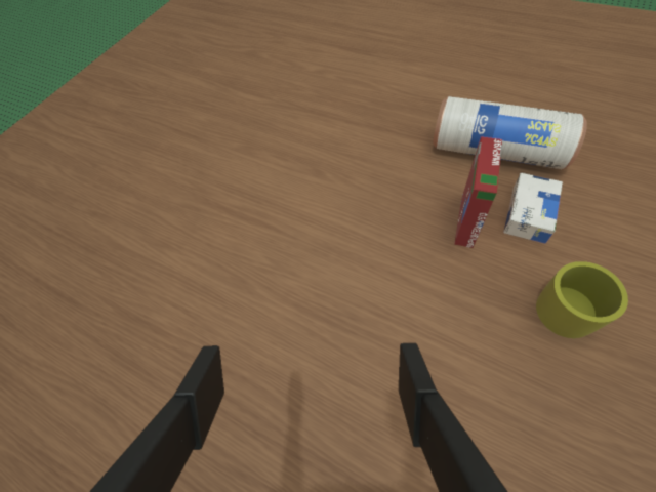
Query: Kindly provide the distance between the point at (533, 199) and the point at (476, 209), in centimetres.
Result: 8.2 centimetres
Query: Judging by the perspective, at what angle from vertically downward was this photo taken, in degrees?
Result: 32°
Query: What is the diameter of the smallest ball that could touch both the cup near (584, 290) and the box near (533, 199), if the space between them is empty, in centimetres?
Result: 4.2 centimetres
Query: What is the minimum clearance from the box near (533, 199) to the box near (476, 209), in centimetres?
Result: 2.5 centimetres
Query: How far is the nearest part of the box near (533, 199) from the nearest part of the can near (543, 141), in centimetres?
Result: 2.0 centimetres
